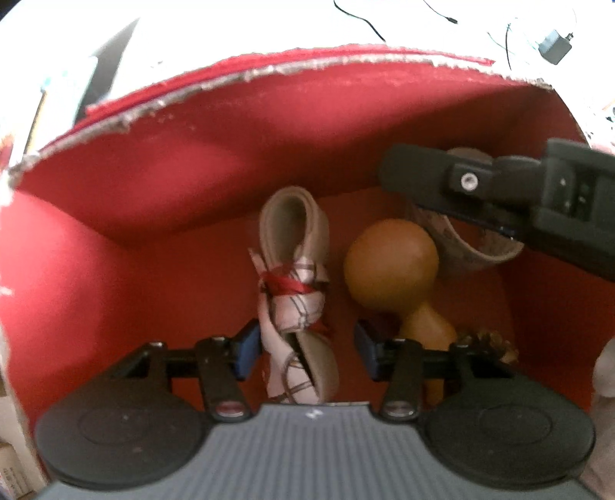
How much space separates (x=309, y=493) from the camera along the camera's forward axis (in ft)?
0.121

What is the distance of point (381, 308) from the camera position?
0.530 feet

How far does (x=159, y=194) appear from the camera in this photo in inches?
5.15

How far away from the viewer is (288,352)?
0.123 m

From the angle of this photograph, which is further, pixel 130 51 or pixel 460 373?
pixel 130 51

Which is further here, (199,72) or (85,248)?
(85,248)

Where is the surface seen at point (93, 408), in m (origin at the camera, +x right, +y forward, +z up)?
(-0.054, 0.045, -0.037)

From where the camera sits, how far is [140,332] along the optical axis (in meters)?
0.165

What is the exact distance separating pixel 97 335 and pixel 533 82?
11.11 inches

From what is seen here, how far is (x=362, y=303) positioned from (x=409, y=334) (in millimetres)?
34

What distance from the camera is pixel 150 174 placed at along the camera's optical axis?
0.364 feet

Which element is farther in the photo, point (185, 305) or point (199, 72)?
point (185, 305)

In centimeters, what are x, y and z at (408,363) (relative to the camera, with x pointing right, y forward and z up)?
(2.9, 8.3, -3.4)

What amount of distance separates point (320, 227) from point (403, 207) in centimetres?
9.2

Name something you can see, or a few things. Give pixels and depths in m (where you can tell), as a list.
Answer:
- orange gourd (391, 265): 0.148 m
- tape roll (480, 253)
- red box (161, 192): 0.130 m

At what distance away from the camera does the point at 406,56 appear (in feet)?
0.293

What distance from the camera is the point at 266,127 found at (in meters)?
0.112

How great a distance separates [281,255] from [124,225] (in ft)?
0.332
